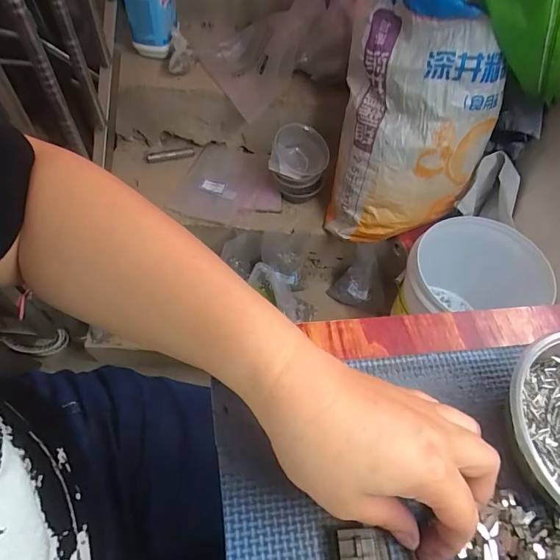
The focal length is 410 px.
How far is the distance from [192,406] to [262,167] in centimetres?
78.3

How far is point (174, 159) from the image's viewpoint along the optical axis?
3.599 feet

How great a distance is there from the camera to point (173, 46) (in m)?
1.043

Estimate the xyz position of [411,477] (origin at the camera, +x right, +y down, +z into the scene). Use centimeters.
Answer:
(5.7, 8.6, 17.8)

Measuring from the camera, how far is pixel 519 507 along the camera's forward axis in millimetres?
231

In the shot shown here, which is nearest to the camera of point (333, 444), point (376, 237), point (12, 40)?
point (333, 444)

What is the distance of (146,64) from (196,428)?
1.010 meters

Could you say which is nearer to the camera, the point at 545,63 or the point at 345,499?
the point at 345,499

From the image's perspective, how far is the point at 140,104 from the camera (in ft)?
3.375

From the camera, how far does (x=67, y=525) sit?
26.1 cm

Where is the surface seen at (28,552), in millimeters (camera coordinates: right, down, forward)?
(-137, 148, 222)

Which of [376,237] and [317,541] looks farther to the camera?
[376,237]

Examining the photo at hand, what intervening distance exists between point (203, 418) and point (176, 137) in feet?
2.873

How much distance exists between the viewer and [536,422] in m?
0.235

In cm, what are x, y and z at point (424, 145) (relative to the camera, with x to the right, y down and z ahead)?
(27.3, -25.4, 77.2)

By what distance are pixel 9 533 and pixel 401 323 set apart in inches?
10.64

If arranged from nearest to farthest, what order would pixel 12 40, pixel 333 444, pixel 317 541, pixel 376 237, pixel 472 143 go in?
pixel 333 444
pixel 317 541
pixel 12 40
pixel 472 143
pixel 376 237

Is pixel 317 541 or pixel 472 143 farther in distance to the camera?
pixel 472 143

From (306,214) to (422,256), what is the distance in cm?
29.2

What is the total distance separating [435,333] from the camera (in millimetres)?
303

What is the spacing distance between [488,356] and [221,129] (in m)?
0.963

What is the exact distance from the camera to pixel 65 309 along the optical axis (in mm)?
264

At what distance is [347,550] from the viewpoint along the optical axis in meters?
0.211
